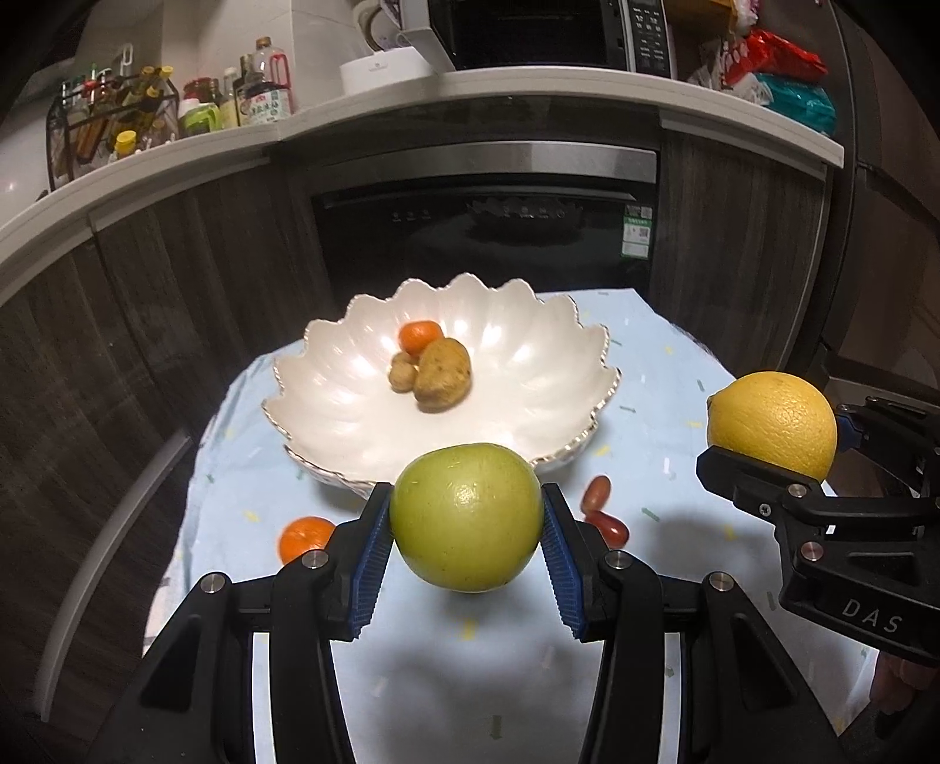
Input: What's the actual width across the green apple? Answer in a sentence.
Output: It measures about 44 mm.
Input: For this photo, is the green apple or the brownish lumpy fruit closer to the camera? Tell me briefly.
Output: The green apple, it seems.
Input: From this vantage point, how far off is the white scalloped bowl? Answer in a sentence.
Output: It's roughly 321 mm from the lens.
